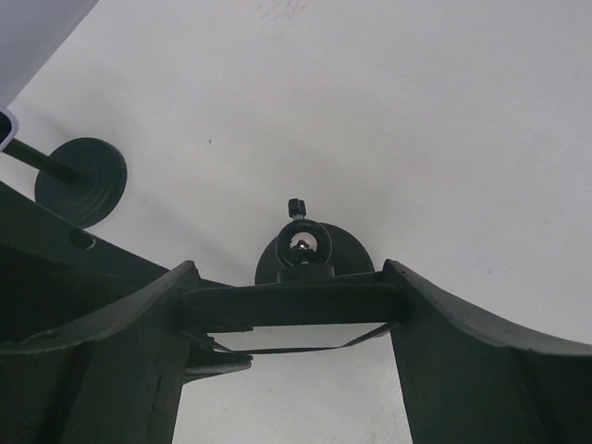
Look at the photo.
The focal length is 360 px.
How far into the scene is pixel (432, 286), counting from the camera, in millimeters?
Maybe 112 mm.
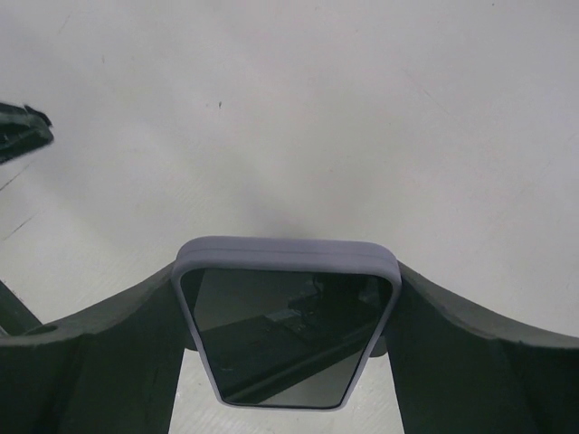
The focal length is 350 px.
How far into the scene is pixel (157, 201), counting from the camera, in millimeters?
Maybe 349 mm.
